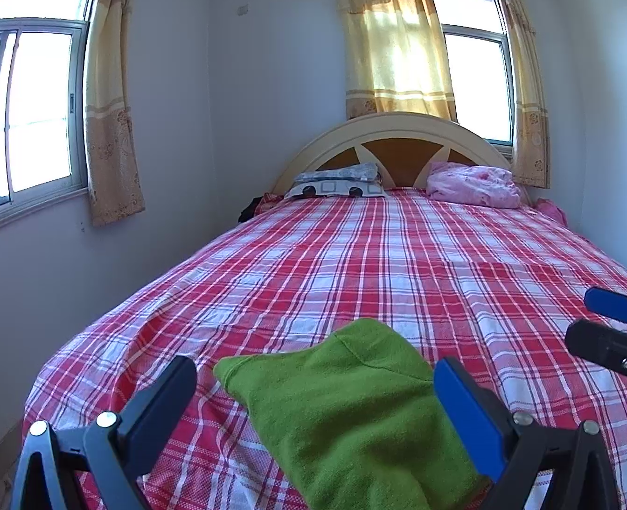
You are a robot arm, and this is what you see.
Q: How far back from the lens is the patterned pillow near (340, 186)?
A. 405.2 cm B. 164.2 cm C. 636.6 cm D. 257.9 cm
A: B
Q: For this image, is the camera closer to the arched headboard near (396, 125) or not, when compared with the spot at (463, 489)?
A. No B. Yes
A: A
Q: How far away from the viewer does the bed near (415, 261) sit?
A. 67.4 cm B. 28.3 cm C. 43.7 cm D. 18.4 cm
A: A
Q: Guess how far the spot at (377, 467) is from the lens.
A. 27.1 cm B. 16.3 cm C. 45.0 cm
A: B
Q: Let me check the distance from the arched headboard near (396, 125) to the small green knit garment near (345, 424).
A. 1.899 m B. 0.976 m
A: A
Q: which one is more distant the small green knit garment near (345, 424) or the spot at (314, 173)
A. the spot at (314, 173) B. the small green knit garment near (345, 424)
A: A
